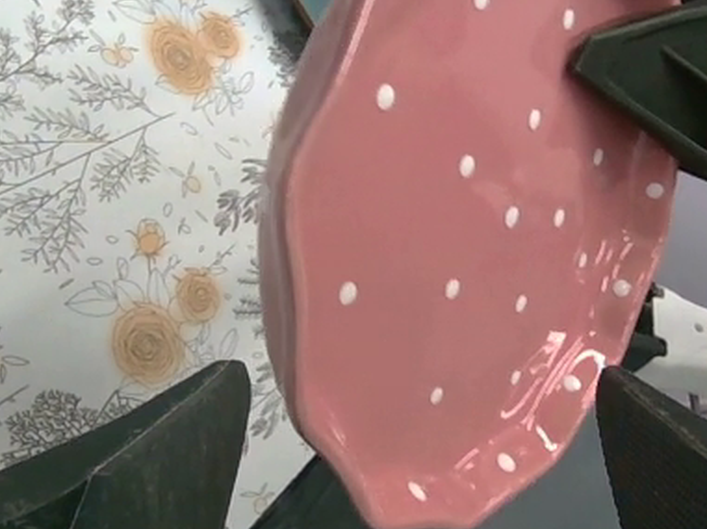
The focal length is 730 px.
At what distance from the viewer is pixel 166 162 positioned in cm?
40.4

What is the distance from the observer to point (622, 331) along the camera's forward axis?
27.6cm

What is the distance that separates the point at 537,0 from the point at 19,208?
243mm

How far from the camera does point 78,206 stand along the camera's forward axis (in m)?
0.358

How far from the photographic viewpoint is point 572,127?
236 mm

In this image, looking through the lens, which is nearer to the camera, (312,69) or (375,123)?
(312,69)

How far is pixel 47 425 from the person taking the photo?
0.317 meters

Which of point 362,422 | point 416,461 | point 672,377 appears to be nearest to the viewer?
point 362,422

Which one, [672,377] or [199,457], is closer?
[199,457]

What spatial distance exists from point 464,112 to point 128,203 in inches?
9.20

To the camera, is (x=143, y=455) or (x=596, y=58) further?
(x=596, y=58)

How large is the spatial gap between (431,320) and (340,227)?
4.9cm

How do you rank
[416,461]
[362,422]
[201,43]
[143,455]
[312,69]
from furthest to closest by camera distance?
[201,43], [416,461], [362,422], [312,69], [143,455]

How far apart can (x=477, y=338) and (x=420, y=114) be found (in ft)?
0.259

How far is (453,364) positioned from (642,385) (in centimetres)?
10.3

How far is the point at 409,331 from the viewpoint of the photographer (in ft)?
0.657

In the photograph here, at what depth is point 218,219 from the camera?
1.382ft

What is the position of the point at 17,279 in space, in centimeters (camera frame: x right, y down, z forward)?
(-14.3, 0.7, 32.5)

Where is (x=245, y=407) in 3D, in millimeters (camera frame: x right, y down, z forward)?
(-22, 30, 153)

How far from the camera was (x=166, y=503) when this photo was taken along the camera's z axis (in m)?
0.106

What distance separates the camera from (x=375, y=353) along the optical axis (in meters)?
0.192

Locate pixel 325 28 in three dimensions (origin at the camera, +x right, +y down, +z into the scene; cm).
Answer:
(-0.5, -4.8, 15.1)

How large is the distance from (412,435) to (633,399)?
0.107m
